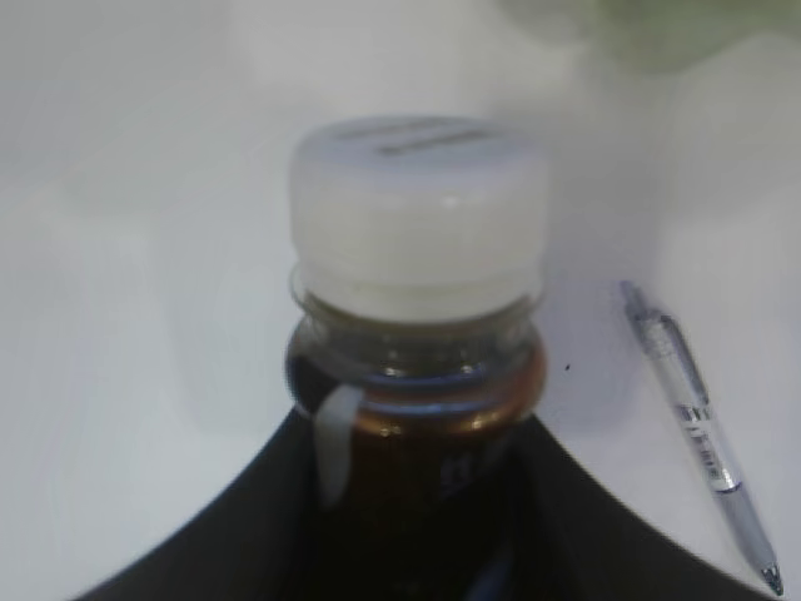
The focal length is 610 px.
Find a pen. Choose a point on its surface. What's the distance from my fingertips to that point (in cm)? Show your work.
Where the fingertips would meet: pixel (412, 442), depth ≈ 12.0 cm
Pen: pixel (657, 332), depth ≈ 26.4 cm
Forward = object depth - fingertip depth = 26.4 - 12.0 = 14.4 cm
Right of the fingertips ≈ 10.7 cm
Down from the fingertips ≈ -1.0 cm
Total distance = √(forward² + right² + down²) = √(14.4² + 10.7² + (-1.0)²) = 18.0 cm
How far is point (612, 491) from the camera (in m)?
0.275
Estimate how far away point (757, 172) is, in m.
0.266
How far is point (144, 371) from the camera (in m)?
0.276
